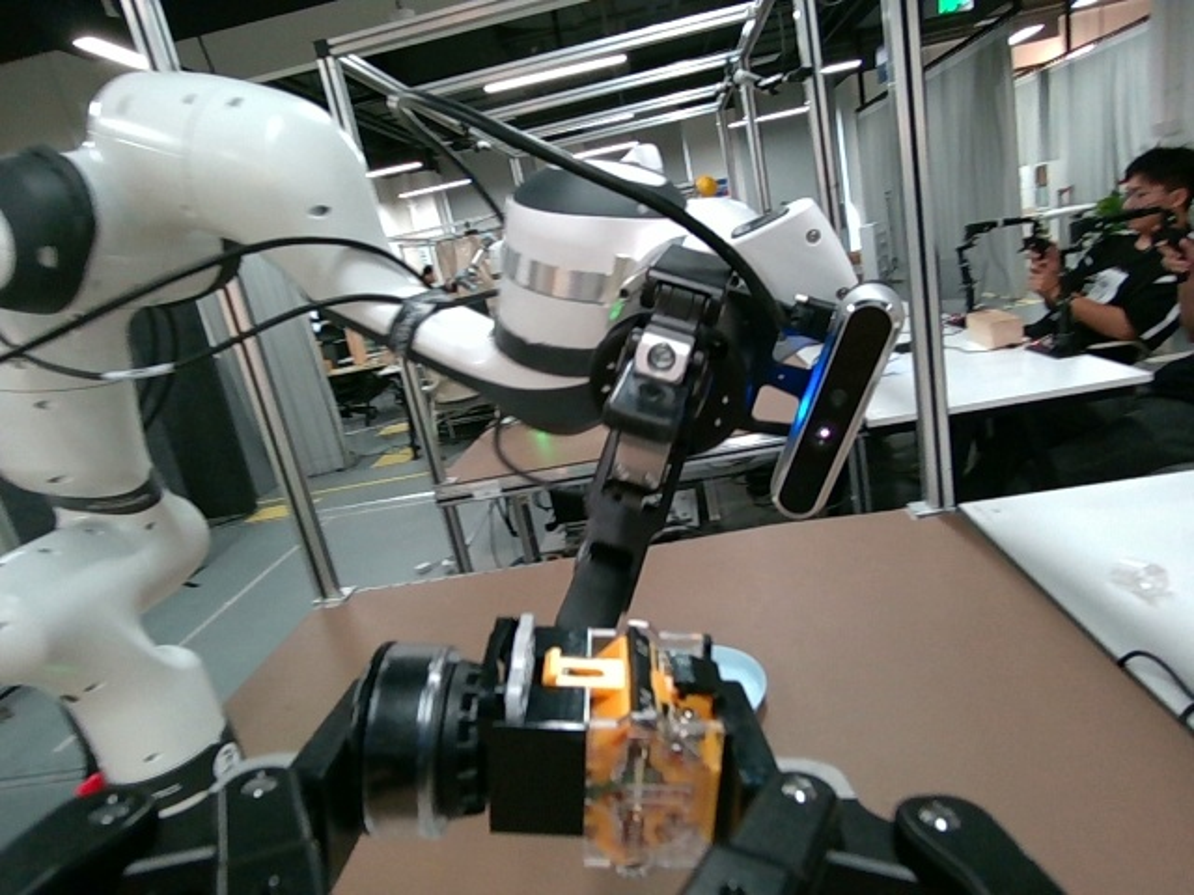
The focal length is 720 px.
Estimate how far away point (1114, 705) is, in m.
0.745
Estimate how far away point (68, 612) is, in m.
0.608
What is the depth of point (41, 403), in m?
0.573
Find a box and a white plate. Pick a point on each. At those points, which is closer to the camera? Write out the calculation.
Box: pixel (989, 327), depth ~ 245.8 cm
White plate: pixel (739, 666), depth ~ 91.3 cm
Comparison: 91.3 < 245.8
Closer: white plate
